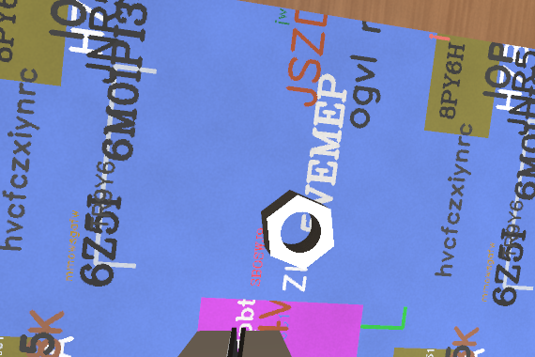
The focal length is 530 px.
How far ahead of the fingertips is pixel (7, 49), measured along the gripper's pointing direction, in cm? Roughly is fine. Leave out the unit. 6
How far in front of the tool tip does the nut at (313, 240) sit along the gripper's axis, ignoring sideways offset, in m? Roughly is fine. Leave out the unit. 0.06
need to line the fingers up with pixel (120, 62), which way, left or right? left
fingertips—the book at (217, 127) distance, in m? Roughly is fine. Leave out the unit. 0.08
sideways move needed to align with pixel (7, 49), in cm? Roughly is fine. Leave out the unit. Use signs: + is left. +7
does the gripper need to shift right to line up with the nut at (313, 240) Yes
